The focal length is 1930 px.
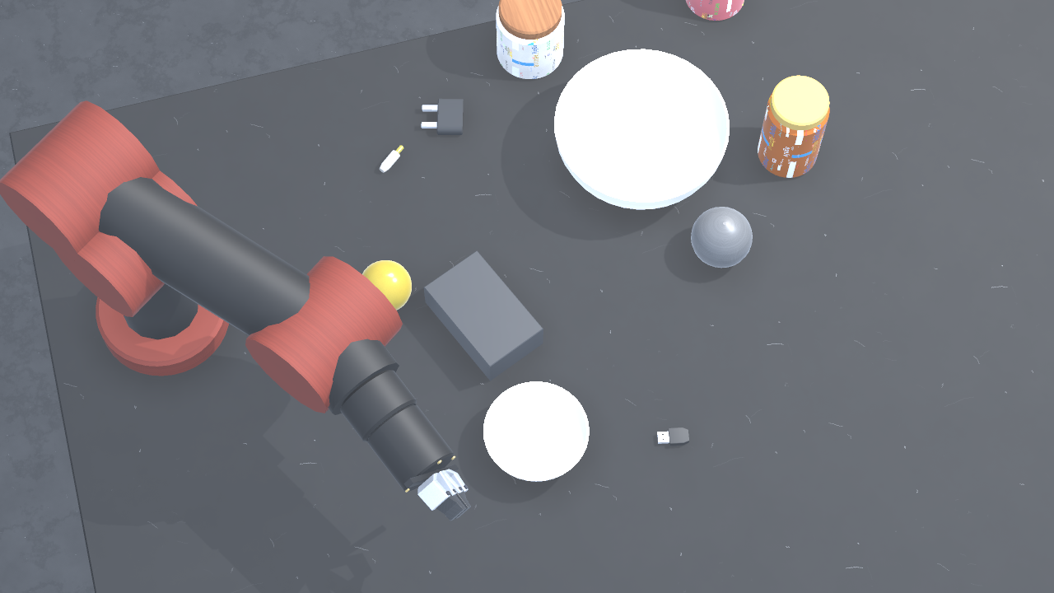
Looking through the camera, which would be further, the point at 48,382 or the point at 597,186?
the point at 48,382

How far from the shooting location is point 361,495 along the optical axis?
201.9 cm

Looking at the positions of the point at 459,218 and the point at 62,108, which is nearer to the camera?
the point at 459,218

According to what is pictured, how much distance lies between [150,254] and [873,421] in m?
0.774

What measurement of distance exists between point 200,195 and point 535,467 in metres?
0.494

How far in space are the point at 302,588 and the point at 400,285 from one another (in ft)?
1.102

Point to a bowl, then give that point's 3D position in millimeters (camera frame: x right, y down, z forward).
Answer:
(641, 128), at (130, -190, 2195)

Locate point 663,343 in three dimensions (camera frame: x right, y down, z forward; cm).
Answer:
(14.7, 5.1, 209.1)

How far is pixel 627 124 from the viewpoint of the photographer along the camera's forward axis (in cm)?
219.7

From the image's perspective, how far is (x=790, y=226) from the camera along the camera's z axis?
2.149 meters

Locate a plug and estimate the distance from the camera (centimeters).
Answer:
(390,159), 217.1 centimeters

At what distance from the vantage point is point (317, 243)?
2.140 metres

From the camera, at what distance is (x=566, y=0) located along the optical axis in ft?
10.255

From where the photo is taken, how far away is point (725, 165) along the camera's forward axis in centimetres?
218.0

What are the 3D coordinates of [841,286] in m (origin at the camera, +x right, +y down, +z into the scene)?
(0.344, -0.011, 2.119)

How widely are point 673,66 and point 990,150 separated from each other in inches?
14.65

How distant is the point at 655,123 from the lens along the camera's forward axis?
219.6 centimetres

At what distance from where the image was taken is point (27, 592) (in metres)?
2.719

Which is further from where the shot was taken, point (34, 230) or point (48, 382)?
point (48, 382)
